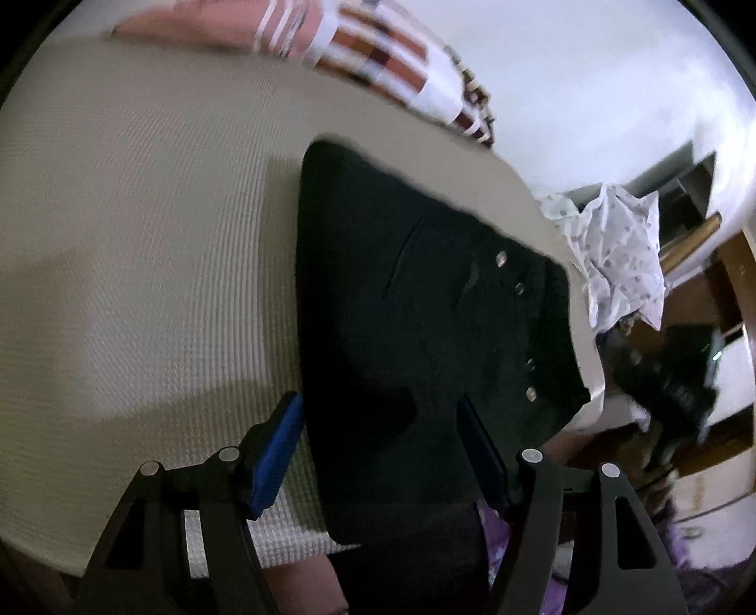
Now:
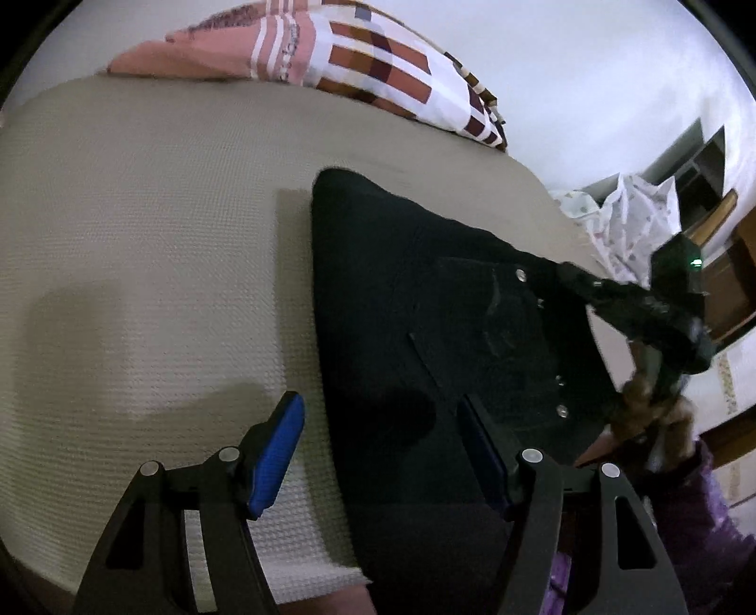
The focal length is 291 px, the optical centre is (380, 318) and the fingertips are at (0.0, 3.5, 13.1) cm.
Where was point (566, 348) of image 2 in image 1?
[538, 332]
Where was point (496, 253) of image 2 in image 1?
[480, 237]
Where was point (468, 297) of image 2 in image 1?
[448, 274]
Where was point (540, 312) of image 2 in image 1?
[518, 297]
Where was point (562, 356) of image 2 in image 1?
[534, 340]
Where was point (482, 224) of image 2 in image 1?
[468, 207]
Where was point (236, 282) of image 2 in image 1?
[220, 253]
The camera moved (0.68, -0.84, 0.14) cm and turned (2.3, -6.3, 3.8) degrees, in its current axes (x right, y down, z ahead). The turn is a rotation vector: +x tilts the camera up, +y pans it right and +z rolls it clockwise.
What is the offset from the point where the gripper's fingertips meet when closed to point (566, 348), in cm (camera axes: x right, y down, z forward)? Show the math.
In image 1: (538, 332)
Lens distortion: too large to triangulate
Depth by eye ≈ 19.2 cm
Right of the camera ≈ 14.4 cm
Down from the camera ≈ 2.3 cm
Offset = (right, down, depth) - fingertips = (14.4, 2.3, 19.2) - (0.0, 3.5, 13.1) = (14.4, -1.2, 6.1) cm
Between the fingers? no
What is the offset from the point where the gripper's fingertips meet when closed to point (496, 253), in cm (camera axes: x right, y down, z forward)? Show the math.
In image 1: (480, 237)
Lens distortion: too large to triangulate
Depth by eye ≈ 19.8 cm
Right of the camera ≈ 8.6 cm
Down from the camera ≈ -4.8 cm
Offset = (right, down, depth) - fingertips = (8.6, -4.8, 19.8) - (0.0, 3.5, 13.1) = (8.6, -8.3, 6.7) cm
Between the fingers? no
